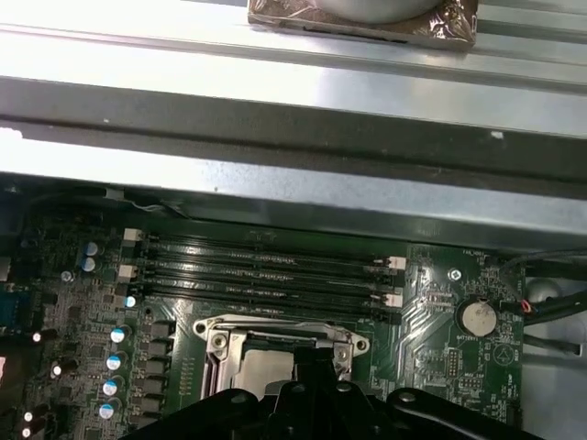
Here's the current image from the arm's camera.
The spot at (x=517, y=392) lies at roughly 21.1 cm from the camera.
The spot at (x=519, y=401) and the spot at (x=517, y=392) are 0.5 cm apart.
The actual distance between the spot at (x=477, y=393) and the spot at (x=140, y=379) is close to 19.5 cm.
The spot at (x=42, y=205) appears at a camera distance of 21.1 cm.
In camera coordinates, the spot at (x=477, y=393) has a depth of 21.0 cm.
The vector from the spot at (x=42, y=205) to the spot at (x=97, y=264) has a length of 4.7 cm.
